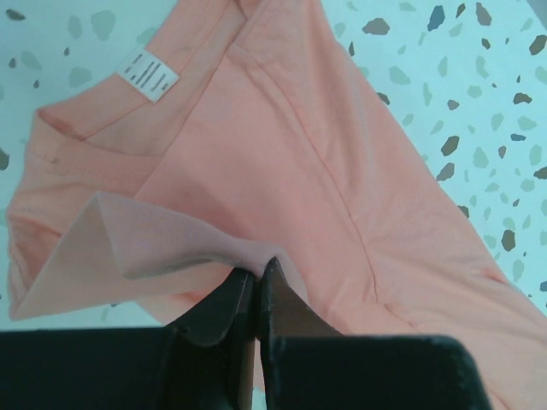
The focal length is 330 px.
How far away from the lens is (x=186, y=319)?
8.0 cm

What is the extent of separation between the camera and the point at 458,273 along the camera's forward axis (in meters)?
0.303

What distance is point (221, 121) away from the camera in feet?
0.797

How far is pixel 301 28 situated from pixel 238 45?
4.9cm

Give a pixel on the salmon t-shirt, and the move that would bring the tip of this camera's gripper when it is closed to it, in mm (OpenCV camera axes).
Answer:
[282, 162], offset (11, -59, 108)

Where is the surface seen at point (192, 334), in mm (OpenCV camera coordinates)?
(-18, 26, 68)

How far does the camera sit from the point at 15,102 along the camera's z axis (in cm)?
21.5

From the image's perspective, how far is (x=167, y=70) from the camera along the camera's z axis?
0.756ft

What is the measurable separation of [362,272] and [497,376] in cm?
19.2

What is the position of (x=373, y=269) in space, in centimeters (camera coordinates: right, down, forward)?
(8.0, 5.3, 28.5)

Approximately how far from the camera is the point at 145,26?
0.224 meters

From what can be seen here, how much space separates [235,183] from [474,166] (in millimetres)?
210

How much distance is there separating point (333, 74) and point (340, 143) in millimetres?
53

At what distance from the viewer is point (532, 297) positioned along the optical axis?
325 millimetres

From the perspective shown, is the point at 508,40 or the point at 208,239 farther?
the point at 508,40

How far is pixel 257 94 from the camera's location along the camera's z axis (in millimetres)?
245

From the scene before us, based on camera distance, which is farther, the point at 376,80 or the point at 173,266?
the point at 376,80

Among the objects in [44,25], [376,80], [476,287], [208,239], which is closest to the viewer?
[208,239]
